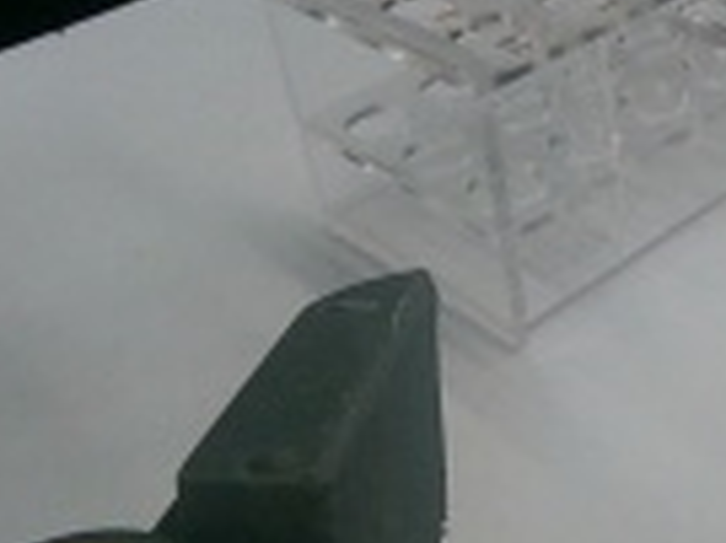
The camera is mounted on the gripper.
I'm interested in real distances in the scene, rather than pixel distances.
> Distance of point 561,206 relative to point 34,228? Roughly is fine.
~16 centimeters
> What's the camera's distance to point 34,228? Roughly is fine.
~36 centimeters
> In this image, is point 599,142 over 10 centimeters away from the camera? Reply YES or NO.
YES
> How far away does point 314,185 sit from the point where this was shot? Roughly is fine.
~33 centimeters
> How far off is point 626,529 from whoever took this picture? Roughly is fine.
~23 centimeters
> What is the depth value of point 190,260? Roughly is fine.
~33 centimeters
